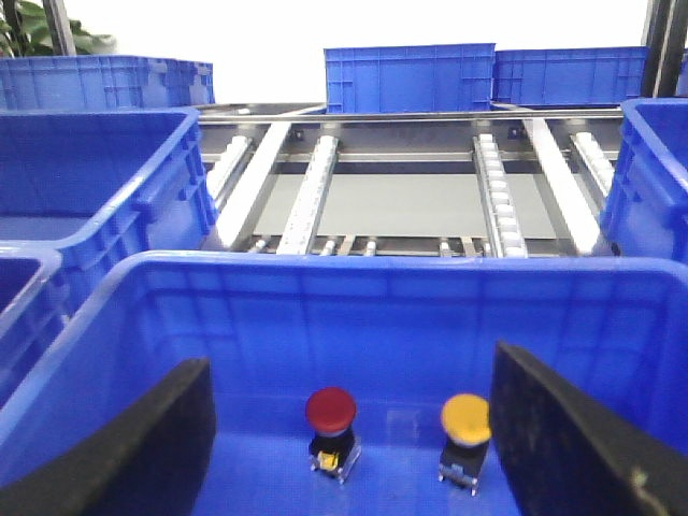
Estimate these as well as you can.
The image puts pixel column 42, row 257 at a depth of 43.3 cm.
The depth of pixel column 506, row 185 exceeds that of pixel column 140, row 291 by 41.3 cm.
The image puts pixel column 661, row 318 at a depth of 38.7 cm.
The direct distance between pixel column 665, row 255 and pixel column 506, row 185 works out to 34.7 cm.
